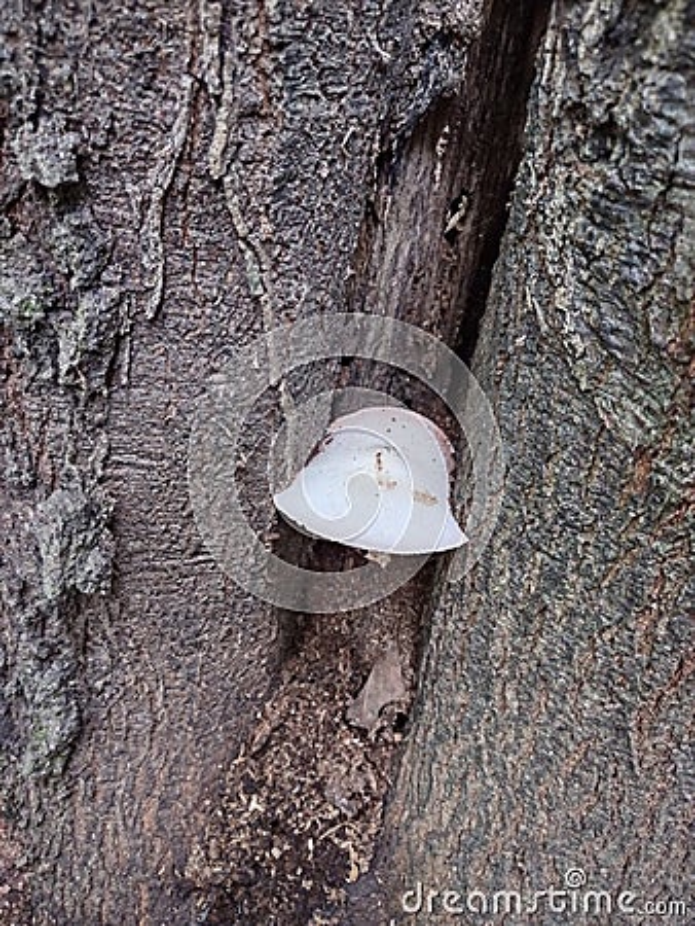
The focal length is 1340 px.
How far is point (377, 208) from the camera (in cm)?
43.1
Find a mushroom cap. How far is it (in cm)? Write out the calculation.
Position in the image: (377, 484)
Edges: (274, 496), (447, 484)
Span in pixels = sqrt((447 - 274)^2 + (496 - 484)^2) = 173 px
Actual span: about 6.0 cm
Depth = focal length * actual span / span in pixels = 1340 * 6.0 / 173 = 46.5 cm
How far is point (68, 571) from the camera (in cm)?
44.2
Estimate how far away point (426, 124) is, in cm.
42.5
